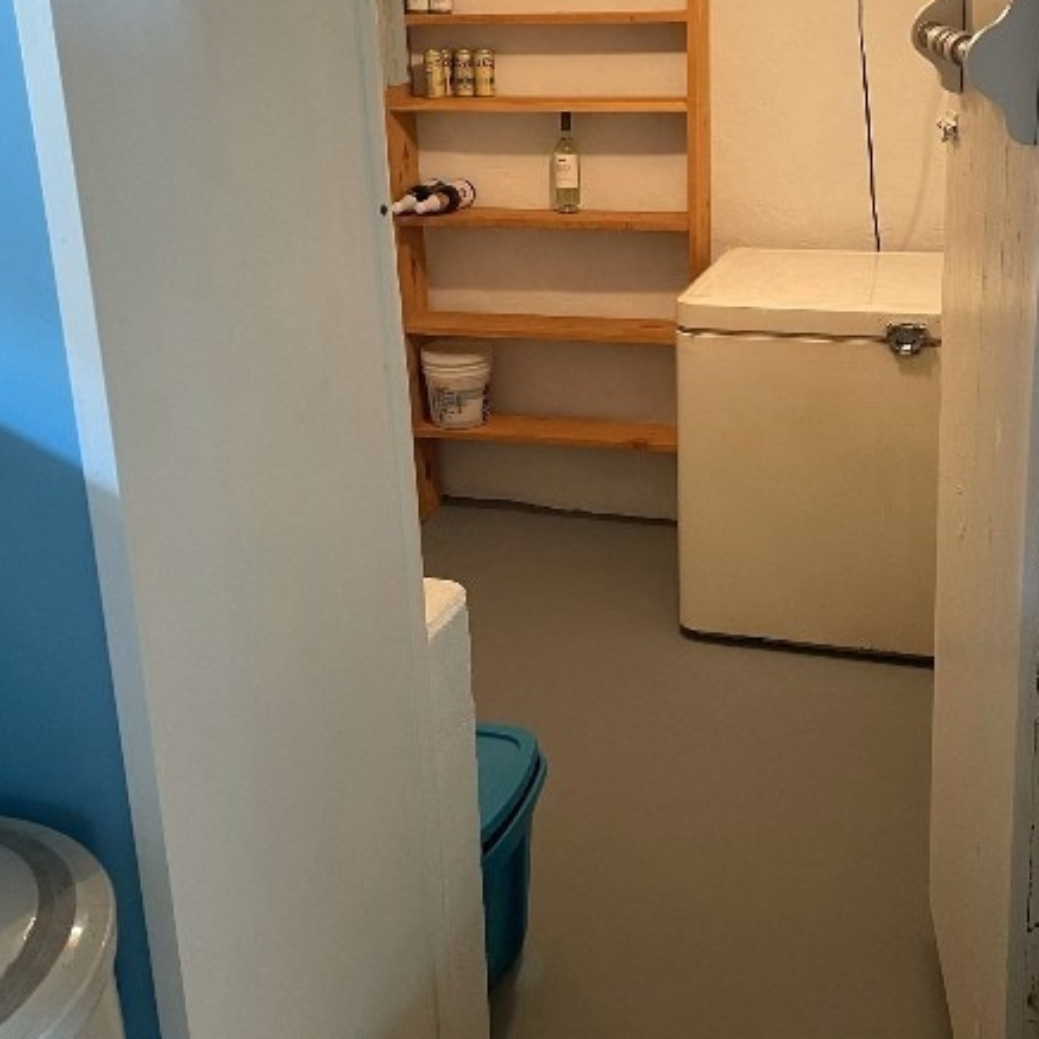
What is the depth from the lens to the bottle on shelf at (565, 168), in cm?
398.6
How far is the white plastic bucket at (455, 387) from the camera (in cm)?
419.1
